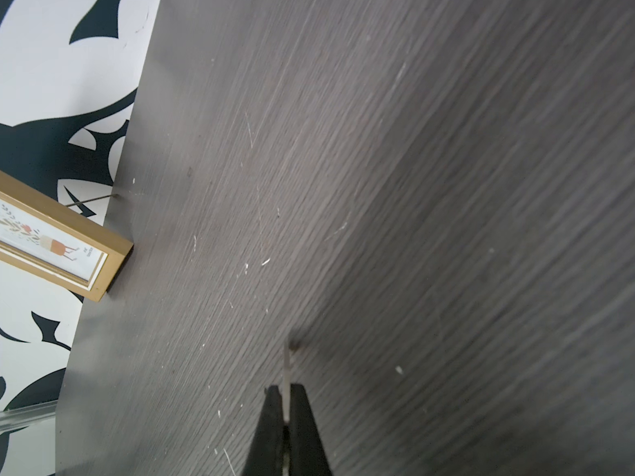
Quick sanity check: the point at (46,300) more than 10 inches out from the camera? (yes/no)
=> Yes.
State how much farther from the camera the thin key at pixel (287,362) is than the point at (498,403). Tell me briefly.
=> 1.6 inches.
How far is the point at (378,111) from me, looking through this camera? Answer in a sentence.
=> I'd say 4.4 inches.
